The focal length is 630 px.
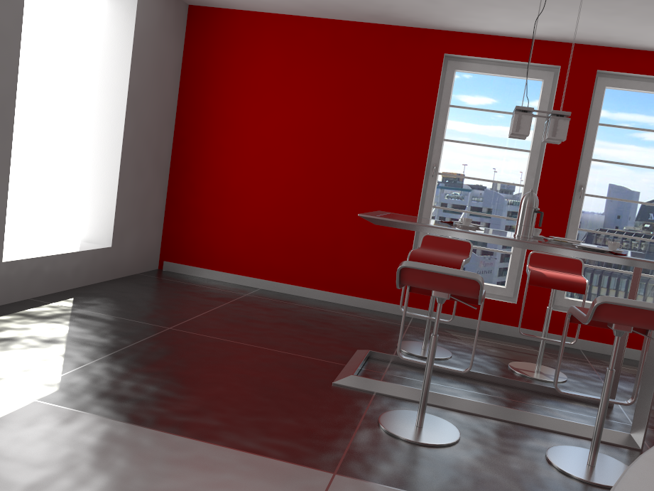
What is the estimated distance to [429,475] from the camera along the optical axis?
2659 millimetres

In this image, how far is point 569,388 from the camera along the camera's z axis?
4267 mm

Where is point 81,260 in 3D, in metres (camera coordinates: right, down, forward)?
(-1.98, 0.12, 5.10)

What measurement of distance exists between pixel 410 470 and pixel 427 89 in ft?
12.6

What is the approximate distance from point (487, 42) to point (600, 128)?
124cm

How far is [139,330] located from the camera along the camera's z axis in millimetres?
4179

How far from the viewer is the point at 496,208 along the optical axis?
5.73m

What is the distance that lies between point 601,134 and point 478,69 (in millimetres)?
1215

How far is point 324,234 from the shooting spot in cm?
598

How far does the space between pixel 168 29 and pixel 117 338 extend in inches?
126

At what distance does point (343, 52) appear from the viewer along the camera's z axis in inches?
229

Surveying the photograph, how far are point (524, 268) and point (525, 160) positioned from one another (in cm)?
96

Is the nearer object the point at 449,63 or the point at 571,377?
the point at 571,377

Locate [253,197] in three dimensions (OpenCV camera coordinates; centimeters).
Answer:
(-71, -47, 611)

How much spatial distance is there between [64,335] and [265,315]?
65.4 inches

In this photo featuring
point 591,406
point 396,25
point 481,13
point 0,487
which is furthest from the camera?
point 396,25

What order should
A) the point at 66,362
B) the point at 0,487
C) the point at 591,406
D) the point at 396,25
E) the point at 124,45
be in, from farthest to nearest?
the point at 396,25, the point at 124,45, the point at 591,406, the point at 66,362, the point at 0,487

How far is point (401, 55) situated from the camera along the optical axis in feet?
18.7

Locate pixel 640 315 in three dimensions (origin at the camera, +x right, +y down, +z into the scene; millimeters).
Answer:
(1360, 305, 2710)

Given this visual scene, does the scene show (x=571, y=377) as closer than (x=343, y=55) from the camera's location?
Yes

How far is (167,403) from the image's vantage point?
3024 millimetres

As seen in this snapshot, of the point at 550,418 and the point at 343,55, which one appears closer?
the point at 550,418

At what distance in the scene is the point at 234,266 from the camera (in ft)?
20.4
